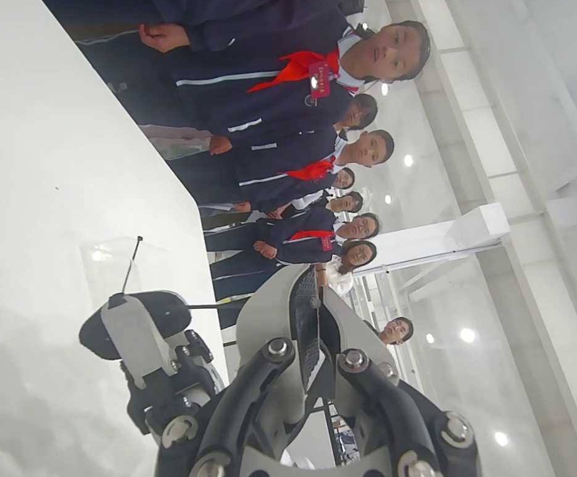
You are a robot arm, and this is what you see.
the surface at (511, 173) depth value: 2.4 meters.
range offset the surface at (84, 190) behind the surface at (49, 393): 0.1 meters.
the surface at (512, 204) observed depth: 2.4 meters.
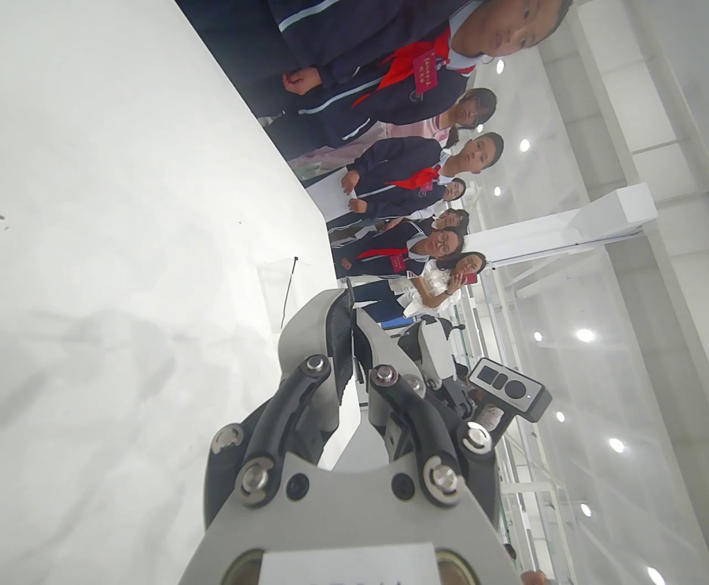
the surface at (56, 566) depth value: 0.1 meters.
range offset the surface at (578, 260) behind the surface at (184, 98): 2.5 meters.
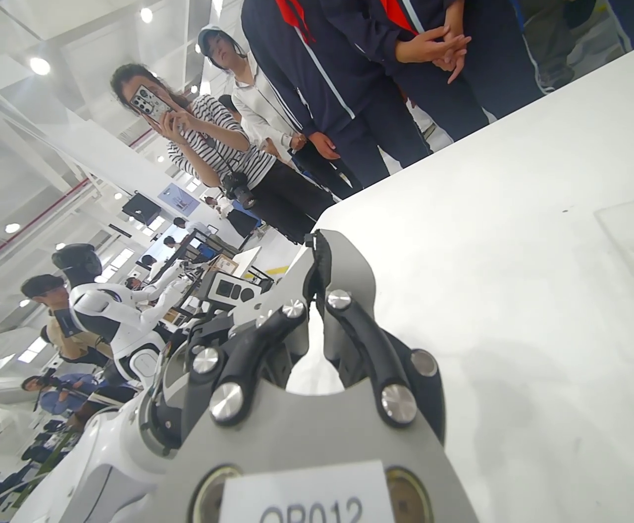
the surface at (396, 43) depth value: 0.6 meters.
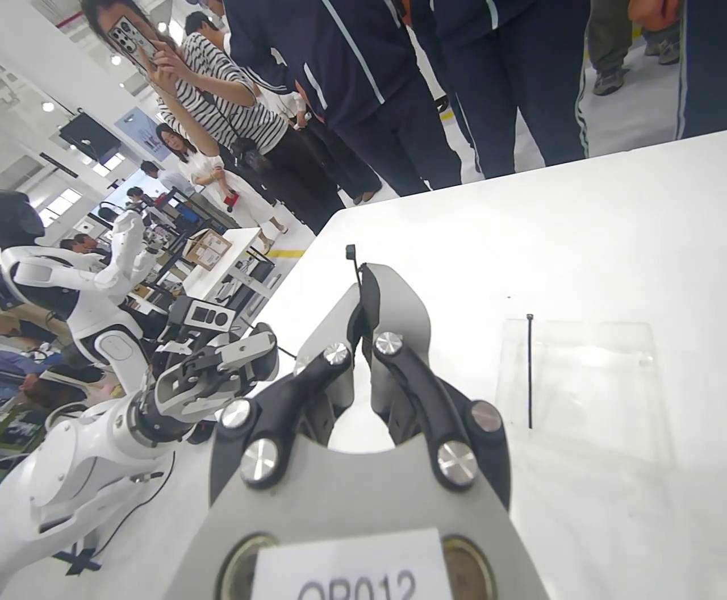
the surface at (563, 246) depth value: 0.3 meters.
